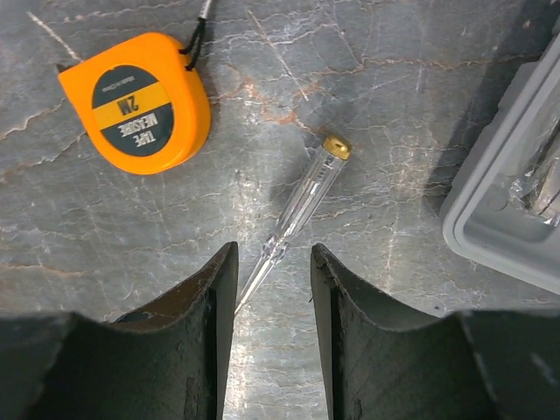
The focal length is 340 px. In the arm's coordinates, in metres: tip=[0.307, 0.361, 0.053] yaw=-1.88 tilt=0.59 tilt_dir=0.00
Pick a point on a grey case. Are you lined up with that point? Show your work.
Grey case: pixel (503, 223)
Where the gripper would land: (287, 221)
Offset right in the picture ≈ 0.101 m
Offset up in the picture ≈ 0.009 m
Picture right, in the arm's axes = (cos(yaw), sin(yaw)) = (cos(-1.88), sin(-1.88)) = (-0.304, -0.953)
Picture up, in the arm's axes = (-sin(yaw), cos(yaw)) = (0.953, -0.304)
Move = offset right · picture right + offset up · picture up = 0.101 · (-0.304, -0.953) + 0.009 · (0.953, -0.304) = (-0.022, -0.099) m
Goal = tip + move = (0.307, 0.361) + (-0.022, -0.099) = (0.285, 0.262) m
Distance to move = √((-0.022)² + (-0.099)²) = 0.101 m
Lined up (within 0.02 m)? 0.101 ≥ 0.02, so no
